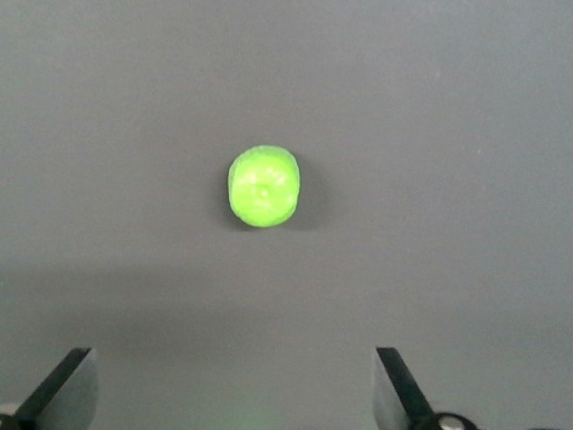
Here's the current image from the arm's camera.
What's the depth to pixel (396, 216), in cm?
49.2 centimeters, roughly.
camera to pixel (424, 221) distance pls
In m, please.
About 0.494 meters from the camera.
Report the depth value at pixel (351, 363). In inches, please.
Pixel (351, 363) sits about 21.0 inches away.
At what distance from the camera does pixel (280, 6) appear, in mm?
436 millimeters.
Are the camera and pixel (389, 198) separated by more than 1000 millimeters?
nope
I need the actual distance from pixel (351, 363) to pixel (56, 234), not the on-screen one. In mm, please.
Roughly 351 millimeters.
